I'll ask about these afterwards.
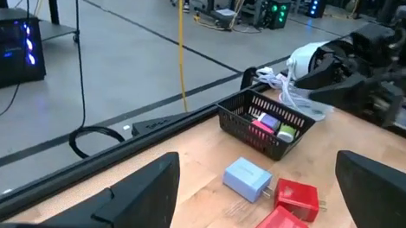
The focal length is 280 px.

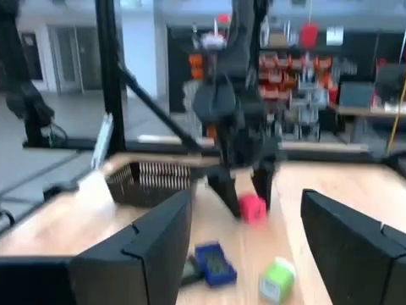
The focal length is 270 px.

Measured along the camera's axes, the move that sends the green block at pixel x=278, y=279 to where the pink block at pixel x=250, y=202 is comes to 1.2 cm left, 5.6 cm up and 15.3 cm forward.
